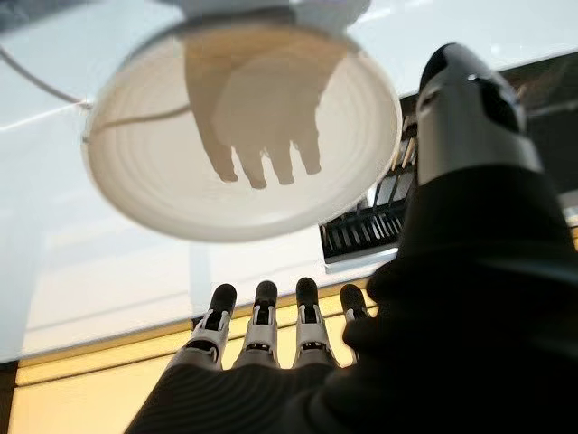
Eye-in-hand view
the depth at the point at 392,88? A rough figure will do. 17 cm.
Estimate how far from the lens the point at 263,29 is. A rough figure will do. 12 cm.
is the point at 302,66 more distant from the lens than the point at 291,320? No.
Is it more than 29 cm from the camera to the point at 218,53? No.
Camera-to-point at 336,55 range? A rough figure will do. 14 cm.
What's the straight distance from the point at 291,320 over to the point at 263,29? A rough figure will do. 58 cm.
